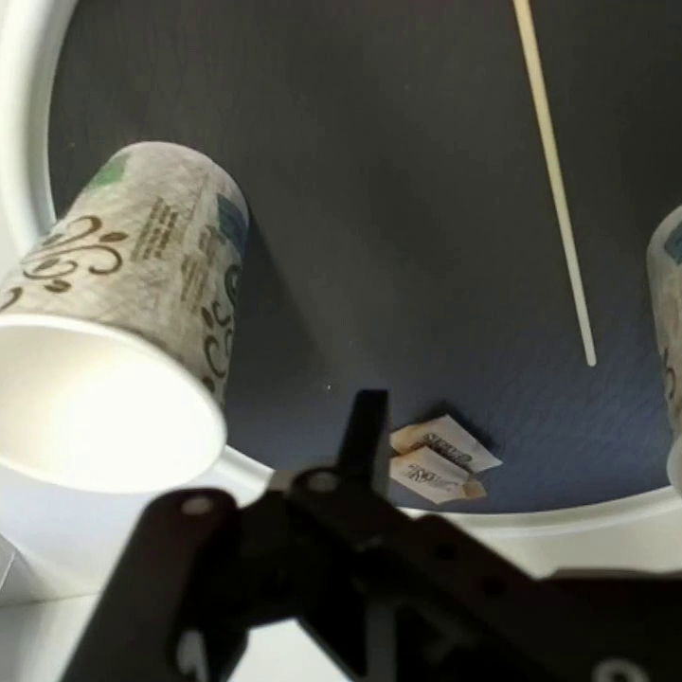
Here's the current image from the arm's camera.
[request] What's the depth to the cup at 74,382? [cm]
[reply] 23.3 centimeters from the camera.
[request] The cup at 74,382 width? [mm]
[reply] It measures about 85 millimeters.
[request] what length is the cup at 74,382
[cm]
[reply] It measures roughly 12.5 centimeters.
